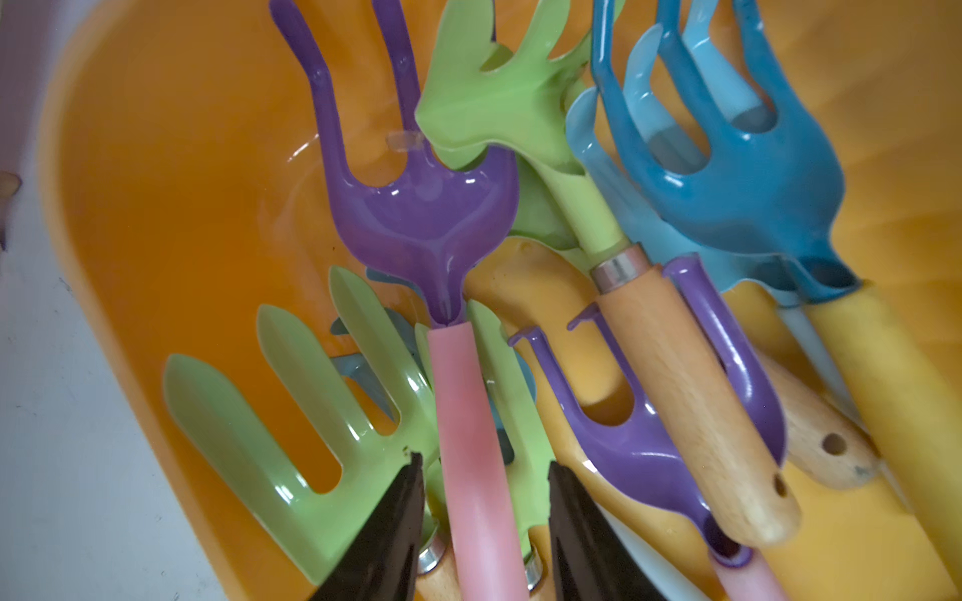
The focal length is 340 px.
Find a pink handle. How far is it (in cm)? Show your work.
Pixel: (486, 541)
Edges: (442, 471), (502, 460)
Apparent size = sqrt((502 - 442)^2 + (471 - 460)^2) = 61 px
Physical size ≈ 2.0 cm
Depth = focal length * physical size / apparent size = 340 * 2.0 / 61 = 11.1 cm
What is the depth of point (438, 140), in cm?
11.1
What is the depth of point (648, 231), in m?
0.129
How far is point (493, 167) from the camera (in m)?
0.121
